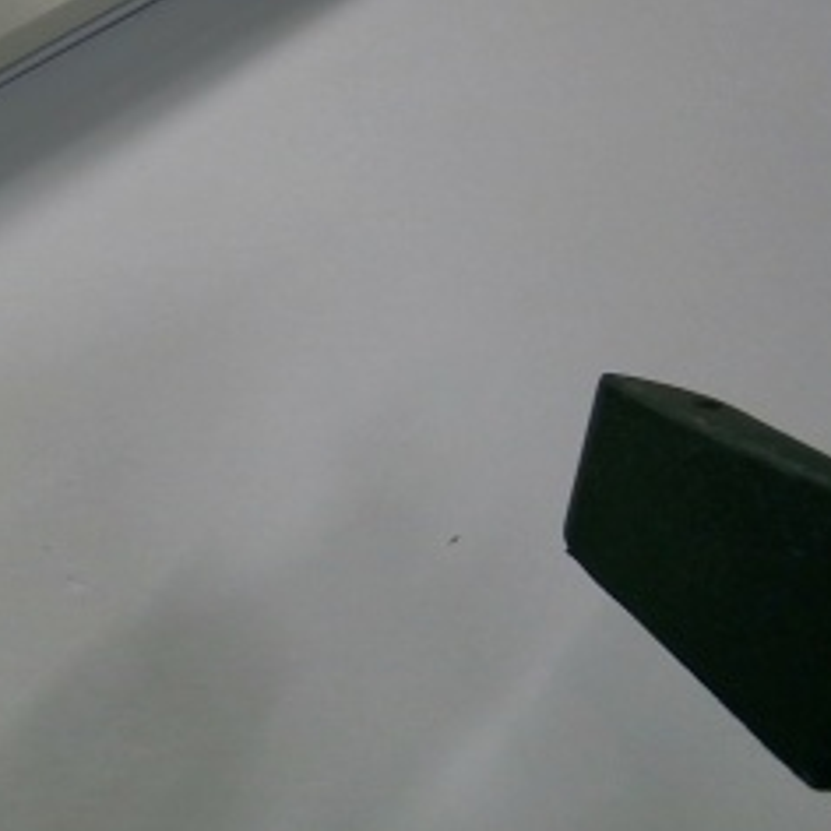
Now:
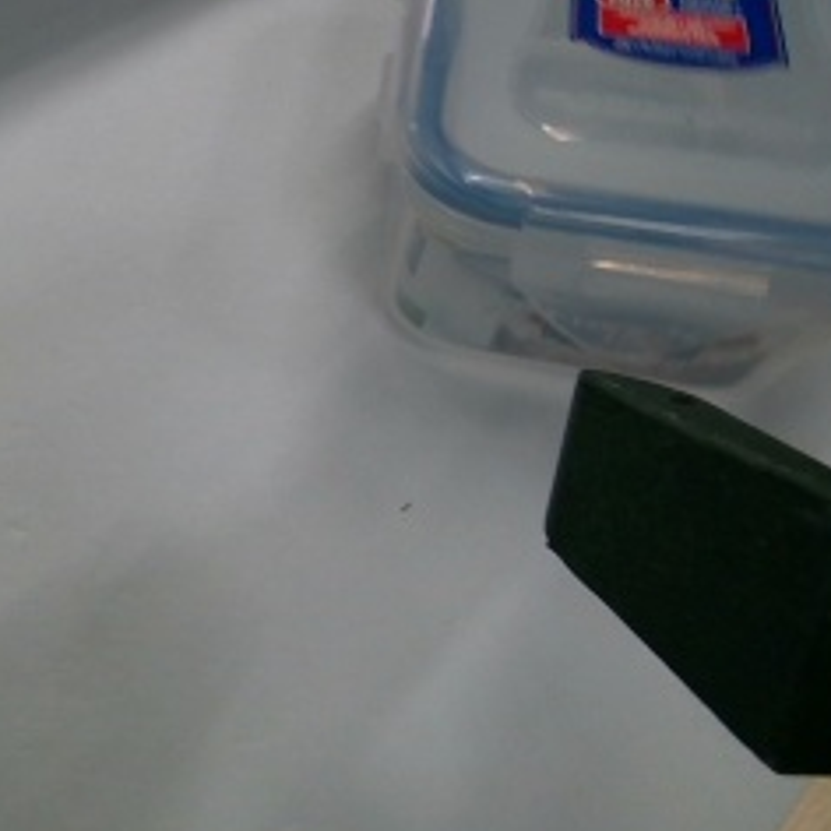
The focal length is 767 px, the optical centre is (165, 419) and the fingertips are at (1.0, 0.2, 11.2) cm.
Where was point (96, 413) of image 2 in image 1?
[147, 466]
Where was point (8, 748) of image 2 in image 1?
[76, 796]
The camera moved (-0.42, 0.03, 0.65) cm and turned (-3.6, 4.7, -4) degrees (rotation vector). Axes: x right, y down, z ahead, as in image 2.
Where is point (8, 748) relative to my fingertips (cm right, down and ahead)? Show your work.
In image 1: (76, 796)
Lens distortion: small
Corrected for the turn = (76, 796) rotated by (3.6, -4.7, 4) degrees = (-9, 734)
Disparity in x = -9 - 8 = -17 px
Pixels from centre = -9 - 165 = -174 px
Depth = (focal length * move right - pixels from centre * move ahead) / disparity = (767 * (-0.42) - (-174) * 0.65) / (-17) = (-322.14 - (-113.1)) / (-17) = -209.04 / (-17) = 12.3 cm
Right of the camera = (x - centre x) * depth / focal length = (8 - 165) * 12.3 / 767 = -2.5 cm
Down from the camera = (y - centre y) * depth / focal length = (748 - 419) * 12.3 / 767 = 5.3 cm
From the fingertips = (right, down, depth) - fingertips = (-2.5, 5.3, 12.3) - (1.0, 0.2, 11.2) = (-3.5, 5.1, 1.1) cm
Between the fingers? no
